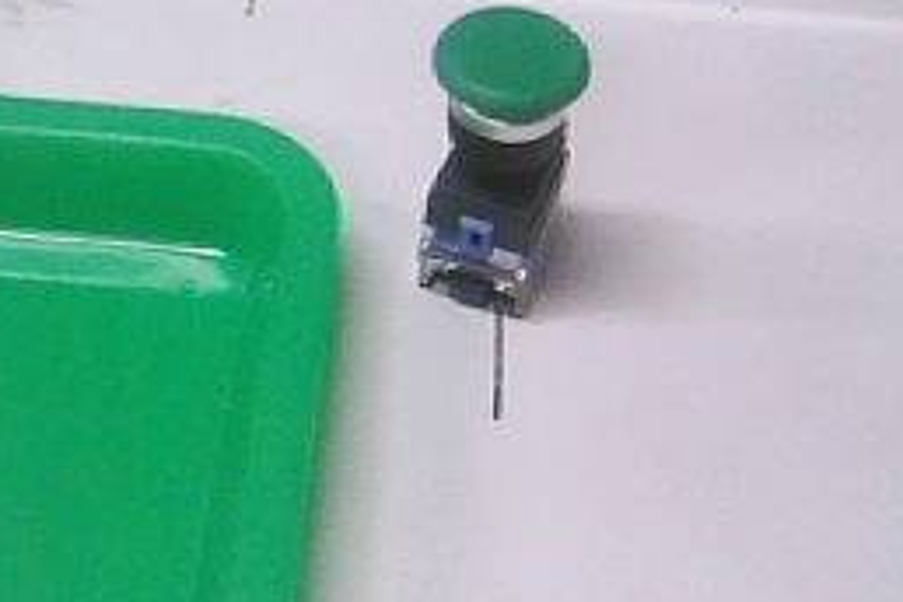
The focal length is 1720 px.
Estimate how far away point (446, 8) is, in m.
0.544
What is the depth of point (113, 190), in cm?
45.4
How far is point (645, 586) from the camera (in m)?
0.387
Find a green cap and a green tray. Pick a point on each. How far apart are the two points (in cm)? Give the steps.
Green cap: pixel (512, 64), depth ~ 40.9 cm
Green tray: pixel (15, 334), depth ~ 43.6 cm
Difference in the image plane ~ 14.0 cm
Depth difference = 43.6 - 40.9 = 2.7 cm
Distance = sqrt(difference in the image plane**2 + depth difference**2) = sqrt(14.0**2 + 2.7**2) = 14.3 cm
